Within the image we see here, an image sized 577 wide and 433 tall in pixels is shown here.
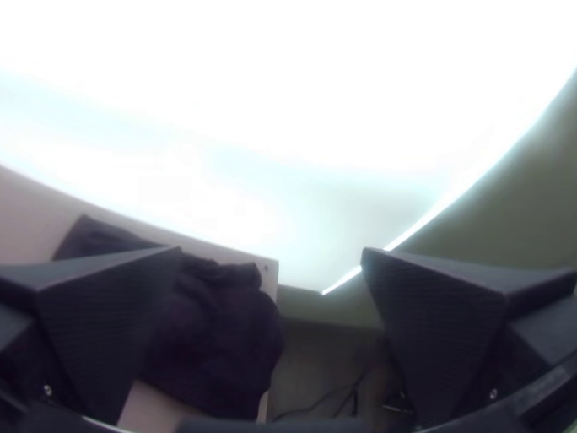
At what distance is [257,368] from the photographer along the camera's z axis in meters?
0.34

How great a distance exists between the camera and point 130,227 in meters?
0.40

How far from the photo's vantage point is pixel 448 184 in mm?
482

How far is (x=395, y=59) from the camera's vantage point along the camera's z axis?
304mm

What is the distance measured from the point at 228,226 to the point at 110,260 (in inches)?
22.07

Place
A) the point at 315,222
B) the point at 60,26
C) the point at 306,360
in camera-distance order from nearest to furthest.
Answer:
the point at 60,26 → the point at 315,222 → the point at 306,360

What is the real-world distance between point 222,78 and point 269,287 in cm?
31.5

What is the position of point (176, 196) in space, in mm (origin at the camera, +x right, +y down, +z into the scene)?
(-219, -36, 539)

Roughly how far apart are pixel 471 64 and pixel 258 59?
28.6 cm

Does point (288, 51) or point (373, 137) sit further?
point (373, 137)

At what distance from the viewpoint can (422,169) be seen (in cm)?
45.4

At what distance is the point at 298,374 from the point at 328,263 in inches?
21.88

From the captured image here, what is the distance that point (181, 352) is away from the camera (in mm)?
320

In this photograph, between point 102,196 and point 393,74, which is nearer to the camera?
point 393,74

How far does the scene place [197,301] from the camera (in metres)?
0.37

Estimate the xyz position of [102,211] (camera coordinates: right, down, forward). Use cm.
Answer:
(-29.2, 0.0, 39.0)

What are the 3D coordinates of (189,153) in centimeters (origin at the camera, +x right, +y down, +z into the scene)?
(-16.2, -10.1, 44.6)

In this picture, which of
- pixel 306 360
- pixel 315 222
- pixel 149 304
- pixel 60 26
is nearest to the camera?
pixel 149 304

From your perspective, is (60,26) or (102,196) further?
(102,196)

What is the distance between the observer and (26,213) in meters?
0.32

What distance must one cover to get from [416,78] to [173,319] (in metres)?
0.44

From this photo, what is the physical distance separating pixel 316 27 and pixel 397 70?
11.8 centimetres

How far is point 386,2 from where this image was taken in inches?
9.64
